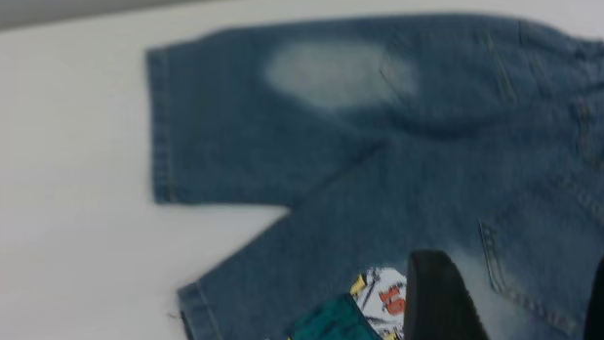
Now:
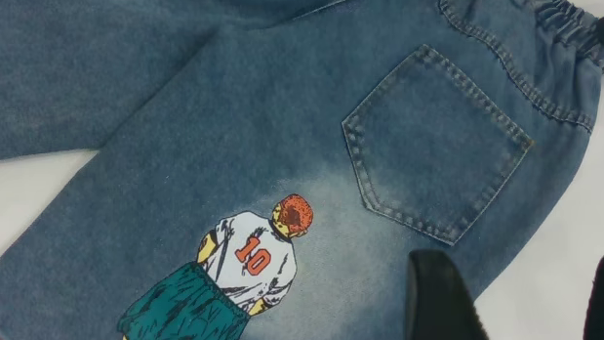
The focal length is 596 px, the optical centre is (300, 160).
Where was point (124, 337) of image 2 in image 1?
[289, 339]
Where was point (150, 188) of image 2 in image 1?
[324, 237]
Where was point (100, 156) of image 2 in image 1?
[294, 212]
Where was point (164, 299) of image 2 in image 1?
[322, 316]
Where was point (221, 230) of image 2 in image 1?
[370, 275]
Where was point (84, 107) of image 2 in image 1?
[289, 179]
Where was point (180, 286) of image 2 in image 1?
[334, 310]
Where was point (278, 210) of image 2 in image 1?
hidden
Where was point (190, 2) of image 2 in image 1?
[372, 122]
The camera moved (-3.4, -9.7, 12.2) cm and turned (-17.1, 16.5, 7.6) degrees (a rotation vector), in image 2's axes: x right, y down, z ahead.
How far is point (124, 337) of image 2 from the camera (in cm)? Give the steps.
Match in image 1: (289, 339)
Lens distortion: small
Corrected for the turn = (289, 339) rotated by (17.1, -16.5, -7.6) degrees = (128, 170)
Parallax in y = 170 - 337 = -167 px
Pixels from centre = 170 - 160 = 10 px
Depth = (focal length * move down - pixels from centre * move ahead) / parallax = (596 * (-9.7) - 10 * 12.2) / (-167) = (-5781.2 - 122) / (-167) = -5903.2 / (-167) = 35.3 cm
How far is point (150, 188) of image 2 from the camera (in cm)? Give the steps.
Match in image 1: (324, 237)
Lens distortion: small
Corrected for the turn = (324, 237) rotated by (17.1, -16.5, -7.6) degrees = (146, 64)
Parallax in y = 64 - 188 = -124 px
Pixels from centre = 64 - 160 = -96 px
Depth = (focal length * move down - pixels from centre * move ahead) / parallax = (596 * (-9.7) - (-96) * 12.2) / (-124) = (-5781.2 - (-1171.2)) / (-124) = -4610 / (-124) = 37.2 cm
